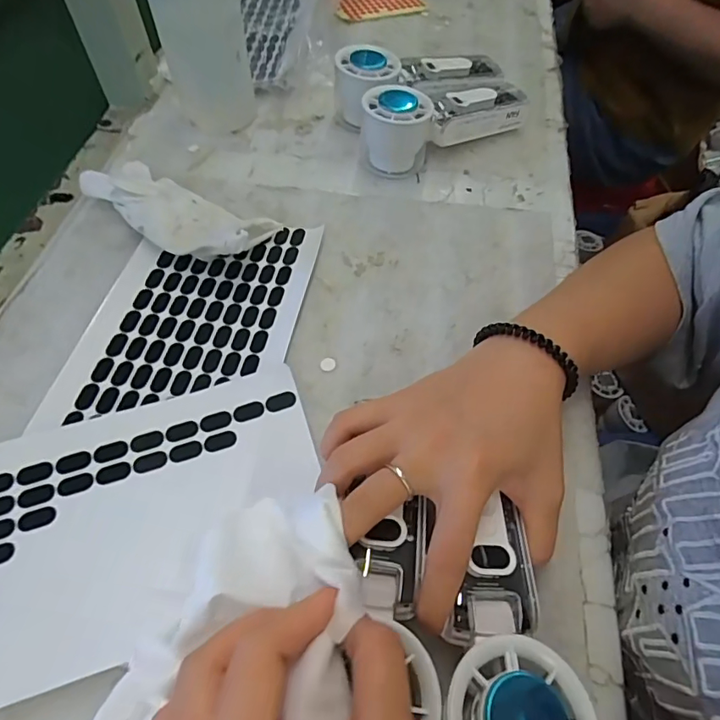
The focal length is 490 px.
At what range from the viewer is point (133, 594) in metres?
0.247

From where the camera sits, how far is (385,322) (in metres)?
0.343

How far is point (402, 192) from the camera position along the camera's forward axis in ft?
1.377

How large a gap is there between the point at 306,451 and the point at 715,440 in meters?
0.211

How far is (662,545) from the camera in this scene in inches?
9.11

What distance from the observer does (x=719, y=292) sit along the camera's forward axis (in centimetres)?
27.6

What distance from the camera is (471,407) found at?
0.237 m

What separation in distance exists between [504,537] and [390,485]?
63 millimetres

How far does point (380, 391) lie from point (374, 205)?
177 mm

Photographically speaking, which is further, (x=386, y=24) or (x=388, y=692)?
(x=386, y=24)

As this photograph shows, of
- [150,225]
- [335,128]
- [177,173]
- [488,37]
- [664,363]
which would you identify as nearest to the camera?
[664,363]

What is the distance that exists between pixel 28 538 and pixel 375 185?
34.3 cm

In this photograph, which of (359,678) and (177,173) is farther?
(177,173)

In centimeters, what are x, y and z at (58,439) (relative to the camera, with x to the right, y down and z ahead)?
(-16.9, 4.5, 28.9)

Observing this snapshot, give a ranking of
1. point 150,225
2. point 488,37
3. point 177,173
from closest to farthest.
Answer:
point 150,225 < point 177,173 < point 488,37

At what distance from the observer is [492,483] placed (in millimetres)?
218

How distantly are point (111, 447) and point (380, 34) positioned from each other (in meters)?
0.556

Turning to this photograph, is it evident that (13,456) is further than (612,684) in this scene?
Yes

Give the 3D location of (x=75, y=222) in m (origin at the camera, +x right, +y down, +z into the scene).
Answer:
(-0.222, -0.108, 0.399)

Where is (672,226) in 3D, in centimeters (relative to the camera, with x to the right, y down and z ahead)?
(21.9, -9.3, 33.0)

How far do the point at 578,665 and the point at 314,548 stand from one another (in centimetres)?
14.3

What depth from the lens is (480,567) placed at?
222mm

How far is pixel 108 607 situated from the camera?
0.243m
